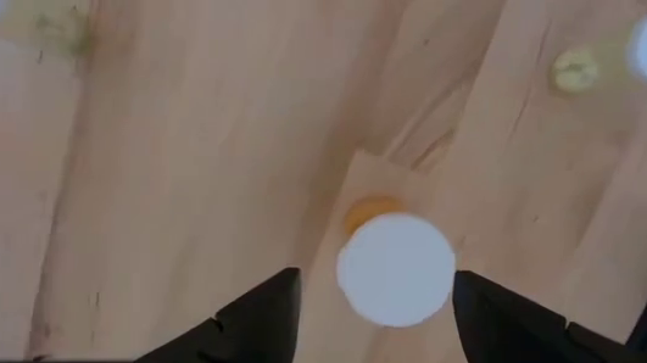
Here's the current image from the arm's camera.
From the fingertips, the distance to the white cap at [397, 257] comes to 1.7 in.
